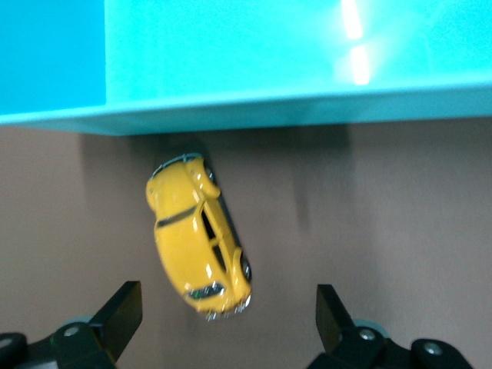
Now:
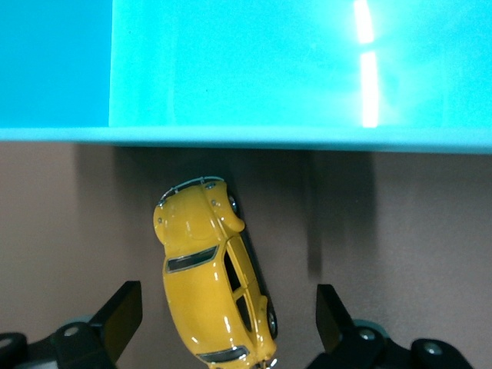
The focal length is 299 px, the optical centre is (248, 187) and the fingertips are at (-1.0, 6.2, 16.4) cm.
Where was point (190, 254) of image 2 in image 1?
[175, 214]
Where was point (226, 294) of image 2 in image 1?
[204, 242]
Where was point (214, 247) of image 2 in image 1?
[193, 207]
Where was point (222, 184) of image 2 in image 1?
[200, 158]
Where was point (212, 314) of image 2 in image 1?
[193, 258]
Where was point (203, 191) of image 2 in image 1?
[184, 165]
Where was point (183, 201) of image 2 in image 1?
[168, 174]
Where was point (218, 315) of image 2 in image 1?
[198, 259]
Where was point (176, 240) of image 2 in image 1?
[164, 205]
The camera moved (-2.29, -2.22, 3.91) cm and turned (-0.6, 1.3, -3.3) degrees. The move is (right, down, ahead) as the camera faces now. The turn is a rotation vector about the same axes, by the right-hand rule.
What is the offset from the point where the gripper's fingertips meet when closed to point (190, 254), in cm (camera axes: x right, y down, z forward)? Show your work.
Match in image 1: (175, 214)
Lens distortion: small
Without the rotation = (175, 214) rotated by (0.6, -1.3, 3.3) degrees = (166, 207)
Shift in y = 207 − 254 = -47 px
Pixels from centre = 207 − 187 = 20 px
Depth = (focal length × move down − pixels from centre × move ahead) ÷ shift = (299 × (-2.22) − 20 × 3.91) ÷ (-47) = (-663.78 − 78.2) ÷ (-47) = -741.98 ÷ (-47) = 15.8 cm
Right of the camera = (x − centre x) × depth ÷ focal length = (190 − 248) × 15.8 ÷ 299 = -3.1 cm
Down from the camera = (y − centre y) × depth ÷ focal length = (254 − 187) × 15.8 ÷ 299 = 3.5 cm
Offset = (right, down, depth) − fingertips = (-3.1, 3.5, 15.8) − (-1.0, 6.2, 16.4) = (-2.1, -2.7, -0.6) cm
Between the fingers? no
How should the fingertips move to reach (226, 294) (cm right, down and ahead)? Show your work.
Match in image 1: (204, 242)
Lens distortion: small
Without the rotation = (204, 242) rotated by (0.6, -1.3, 3.3) degrees = (194, 236)
Shift in y = 236 − 294 = -58 px
Pixels from centre = 236 − 187 = 49 px
Depth = (focal length × move down − pixels from centre × move ahead) ÷ shift = (299 × (-2.22) − 49 × 3.91) ÷ (-58) = (-663.78 − 191.59) ÷ (-58) = -855.37 ÷ (-58) = 14.7 cm
Right of the camera = (x − centre x) × depth ÷ focal length = (226 − 248) × 14.7 ÷ 299 = -1.1 cm
Down from the camera = (y − centre y) × depth ÷ focal length = (294 − 187) × 14.7 ÷ 299 = 5.3 cm
Offset = (right, down, depth) − fingertips = (-1.1, 5.3, 14.7) − (-1.0, 6.2, 16.4) = (-0.1, -0.9, -1.7) cm
Between the fingers? maybe
